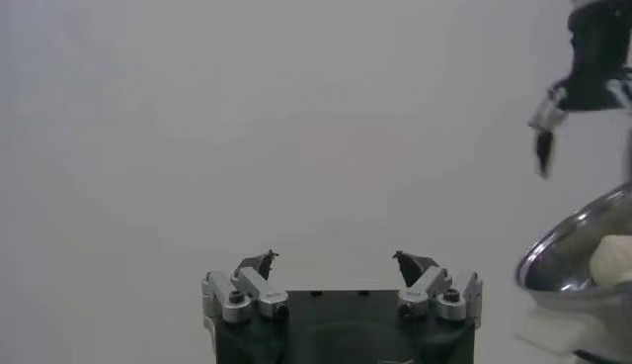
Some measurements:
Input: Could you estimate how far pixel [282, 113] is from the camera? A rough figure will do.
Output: About 25 inches.
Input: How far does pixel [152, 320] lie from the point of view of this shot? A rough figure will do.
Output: About 22 inches.
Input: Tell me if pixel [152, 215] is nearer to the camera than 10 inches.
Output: No.
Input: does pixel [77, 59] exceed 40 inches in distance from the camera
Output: No.
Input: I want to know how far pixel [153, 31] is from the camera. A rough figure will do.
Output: About 25 inches.
